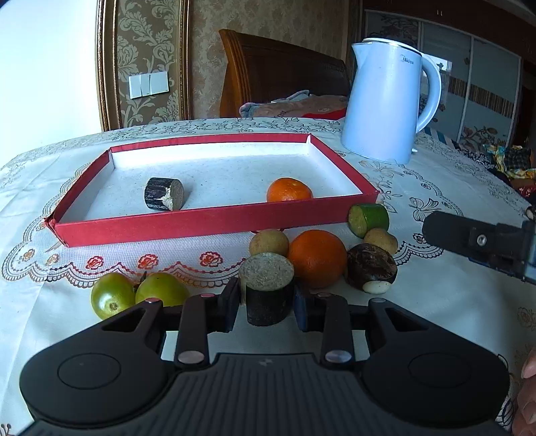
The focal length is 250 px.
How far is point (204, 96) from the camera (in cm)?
109.9
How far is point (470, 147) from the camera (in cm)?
244.9
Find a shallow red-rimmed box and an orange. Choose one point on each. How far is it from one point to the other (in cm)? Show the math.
Shallow red-rimmed box: at (71, 227), depth: about 16.9 cm
Orange: at (317, 255), depth: about 16.4 cm
Offset across the image: about 20.3 cm
Depth offset = 16.9 - 16.4 = 0.5 cm
Distance = sqrt(offset across the image^2 + depth offset^2) = sqrt(20.3^2 + 0.5^2) = 20.3 cm
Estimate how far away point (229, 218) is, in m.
0.207
